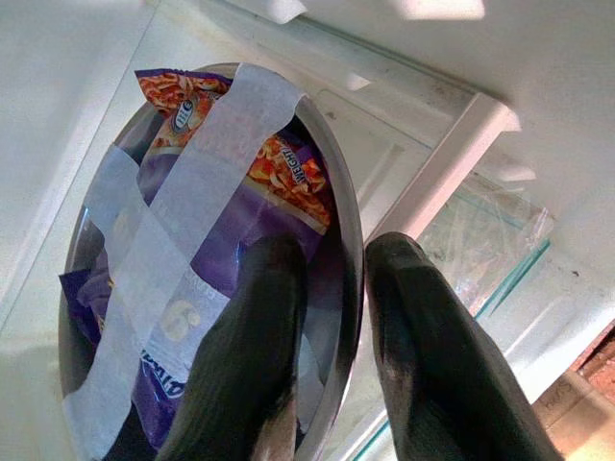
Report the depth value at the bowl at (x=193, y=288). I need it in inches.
4.8 in from the camera.
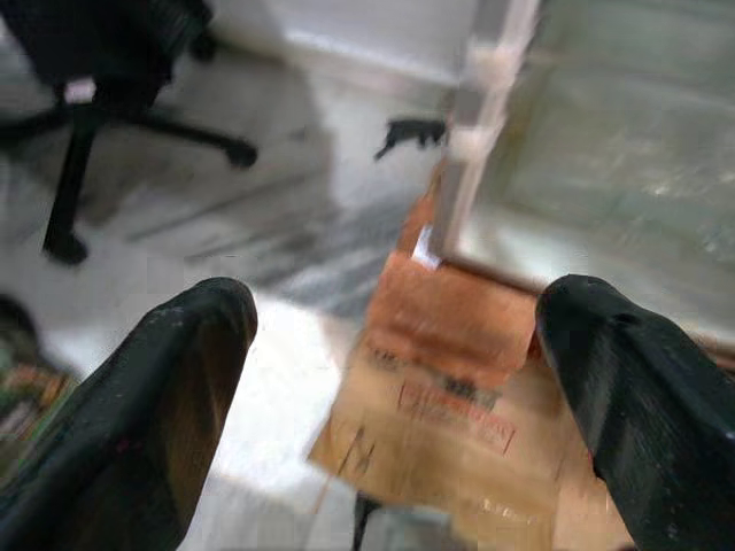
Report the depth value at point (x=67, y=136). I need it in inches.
37.1 in from the camera.
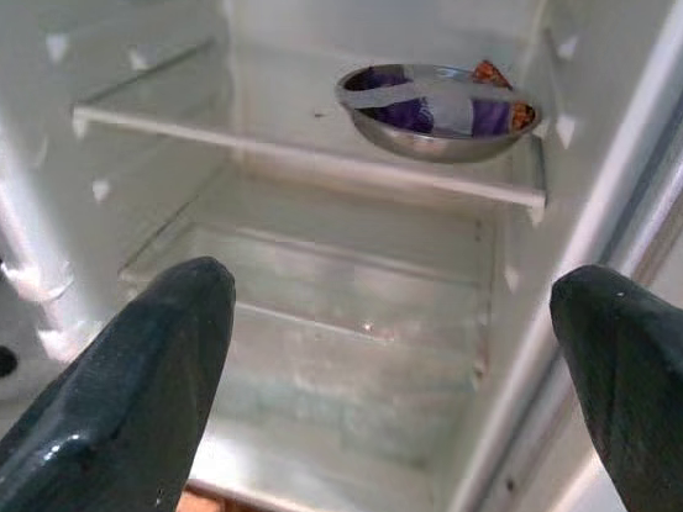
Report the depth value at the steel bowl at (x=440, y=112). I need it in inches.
14.6 in from the camera.
